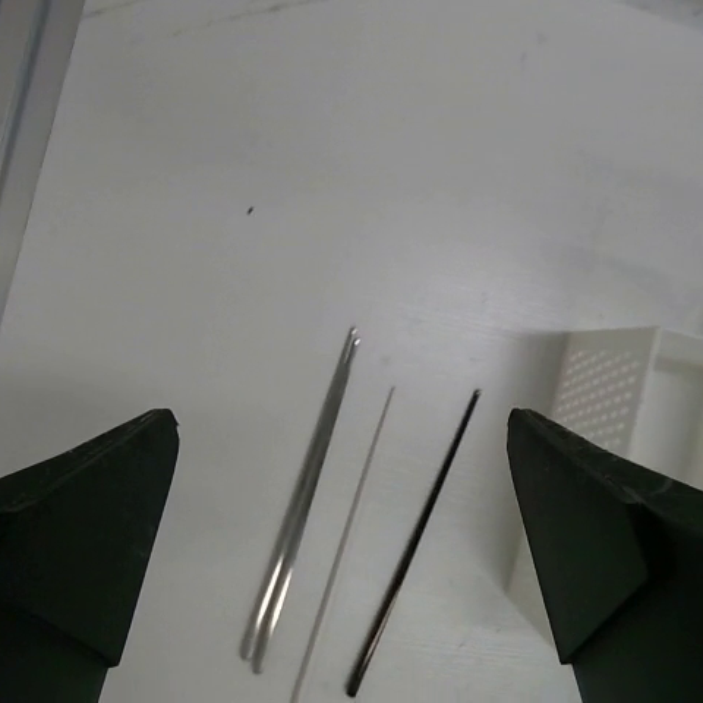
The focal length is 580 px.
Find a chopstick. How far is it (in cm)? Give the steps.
Position in the image: (262, 621)
Opposite edges: (251, 660), (355, 330)
Span in the image = √((355 − 251)² + (660 − 330)²) = 346 px
True span ≈ 23.4 cm
Distance from the camera = focal length × true span / span in the image = 580 × 23.4 / 346 = 39.2 cm
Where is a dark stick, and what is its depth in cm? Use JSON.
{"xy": [353, 681], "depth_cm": 39.3}
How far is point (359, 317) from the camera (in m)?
0.392
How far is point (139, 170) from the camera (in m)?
0.372
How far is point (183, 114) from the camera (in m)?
0.375
